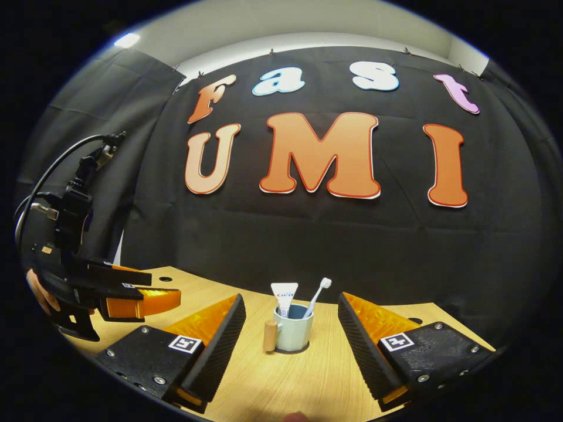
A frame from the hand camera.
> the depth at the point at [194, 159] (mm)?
713 millimeters
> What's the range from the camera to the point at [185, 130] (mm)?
767 millimeters
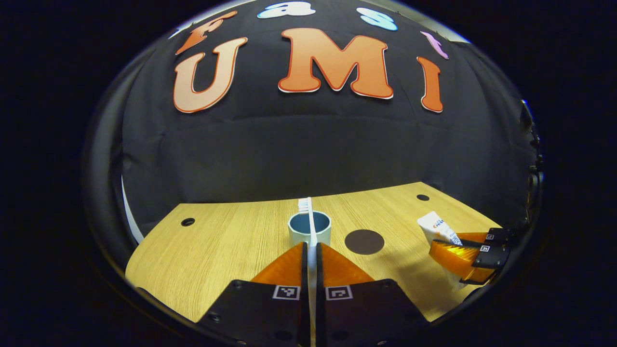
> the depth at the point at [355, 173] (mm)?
542 millimeters
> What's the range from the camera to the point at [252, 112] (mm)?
411 millimeters
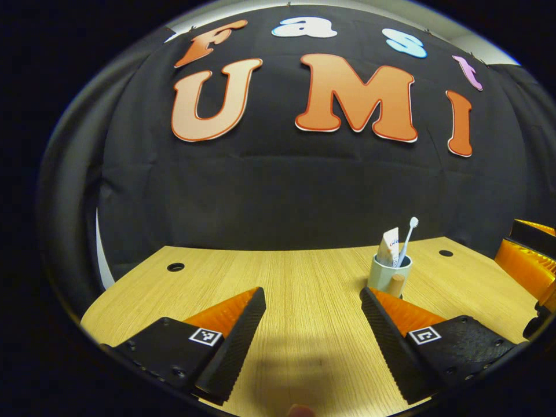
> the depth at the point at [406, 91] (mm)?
336 millimeters
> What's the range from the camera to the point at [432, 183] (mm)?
416 millimeters
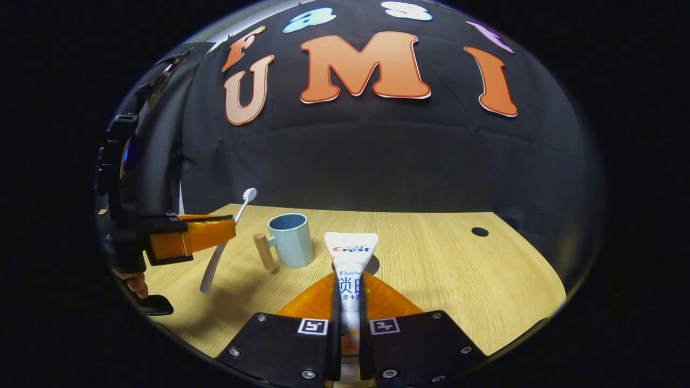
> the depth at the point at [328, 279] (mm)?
122 millimeters
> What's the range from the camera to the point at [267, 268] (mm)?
249 millimeters
